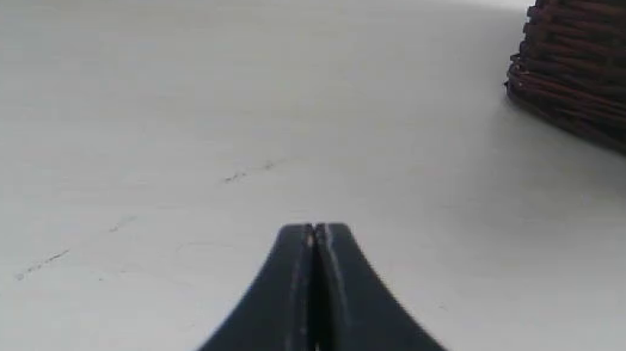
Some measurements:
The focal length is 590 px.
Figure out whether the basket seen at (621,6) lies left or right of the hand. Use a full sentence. The basket seen at (621,6) is positioned to the gripper's right.
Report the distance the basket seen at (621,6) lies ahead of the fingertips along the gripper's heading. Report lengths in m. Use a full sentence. In the pointing direction, the distance still to close between the jaws and the basket seen at (621,6) is 0.318 metres.
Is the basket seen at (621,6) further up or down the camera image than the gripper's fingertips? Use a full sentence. In the camera image, the basket seen at (621,6) appears further up.
